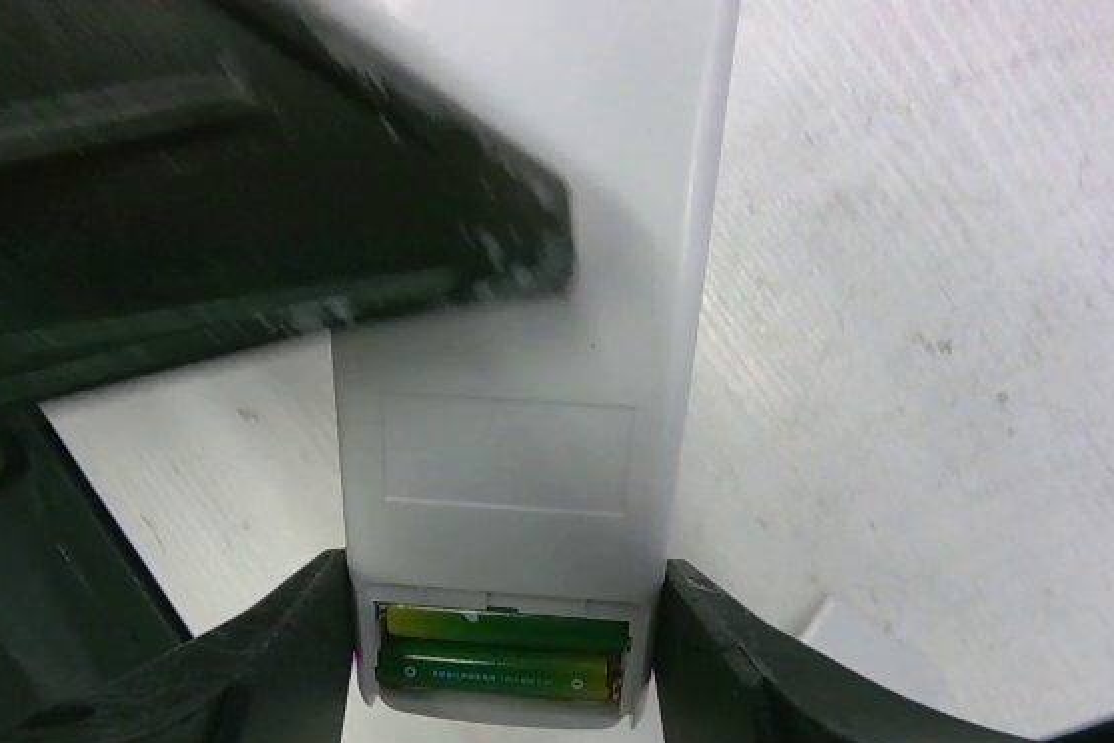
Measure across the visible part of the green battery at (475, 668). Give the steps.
Actual size ≈ 4.1 cm
Opposite edges: (380, 661), (619, 679)
Size in the image = √((619 - 380)² + (679 - 661)²) = 240 px
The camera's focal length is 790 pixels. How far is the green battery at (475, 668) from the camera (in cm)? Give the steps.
Depth = focal length · actual size / size in the image = 790 · 4.1 / 240 = 13.5 cm
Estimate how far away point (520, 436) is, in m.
0.12
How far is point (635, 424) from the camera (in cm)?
11.5
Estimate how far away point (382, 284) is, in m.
0.08
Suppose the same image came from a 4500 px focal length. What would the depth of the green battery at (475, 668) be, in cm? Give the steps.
Depth = focal length · actual size / size in the image = 4500 · 4.1 / 240 = 76.9 cm
